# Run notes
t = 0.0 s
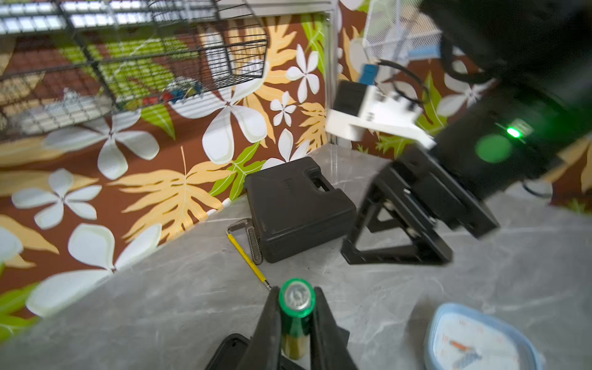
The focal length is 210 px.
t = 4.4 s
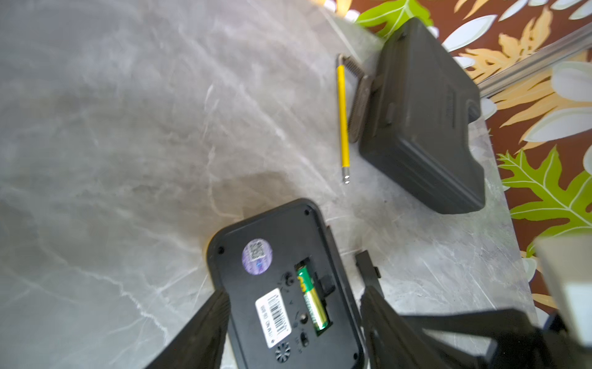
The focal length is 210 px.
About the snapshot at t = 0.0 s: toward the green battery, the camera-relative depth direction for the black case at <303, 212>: closer
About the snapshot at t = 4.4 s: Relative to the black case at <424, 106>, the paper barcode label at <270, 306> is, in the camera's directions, 18 cm left, 18 cm down and 11 cm back.
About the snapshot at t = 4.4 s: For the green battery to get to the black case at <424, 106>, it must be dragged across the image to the right.
